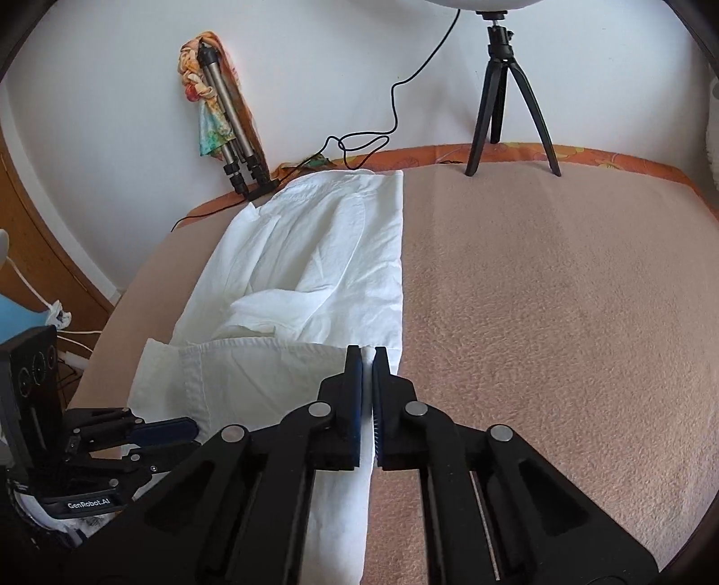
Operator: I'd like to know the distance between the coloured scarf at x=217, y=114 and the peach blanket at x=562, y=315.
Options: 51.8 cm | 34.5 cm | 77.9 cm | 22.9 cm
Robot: 51.8 cm
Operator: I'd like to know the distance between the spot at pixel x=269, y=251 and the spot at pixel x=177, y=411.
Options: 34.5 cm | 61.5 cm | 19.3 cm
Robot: 19.3 cm
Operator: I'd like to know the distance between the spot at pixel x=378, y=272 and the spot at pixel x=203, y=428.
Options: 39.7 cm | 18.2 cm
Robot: 18.2 cm
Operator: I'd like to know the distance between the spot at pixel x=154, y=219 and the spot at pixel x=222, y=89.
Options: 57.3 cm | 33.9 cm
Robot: 57.3 cm
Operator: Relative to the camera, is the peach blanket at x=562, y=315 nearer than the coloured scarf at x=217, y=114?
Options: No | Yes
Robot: Yes
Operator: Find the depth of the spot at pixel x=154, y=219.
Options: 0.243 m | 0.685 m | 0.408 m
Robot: 0.685 m
